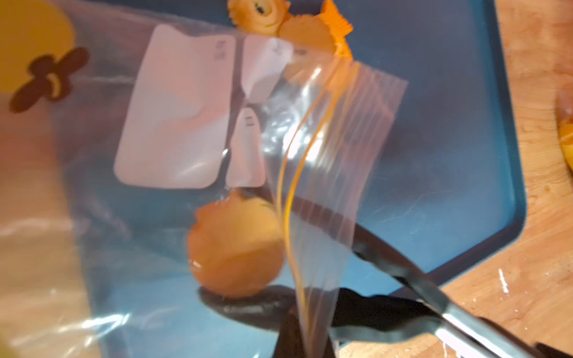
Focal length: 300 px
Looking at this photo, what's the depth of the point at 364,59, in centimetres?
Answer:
Looks like 22.8 cm.
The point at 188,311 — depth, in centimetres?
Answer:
That's 17.5 cm.
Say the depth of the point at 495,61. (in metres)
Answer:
0.296 m, roughly.
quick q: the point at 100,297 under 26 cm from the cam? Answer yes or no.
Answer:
Yes.
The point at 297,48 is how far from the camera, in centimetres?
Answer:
It's roughly 18.3 cm from the lens.
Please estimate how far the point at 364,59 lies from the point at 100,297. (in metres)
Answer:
0.223 m or so.
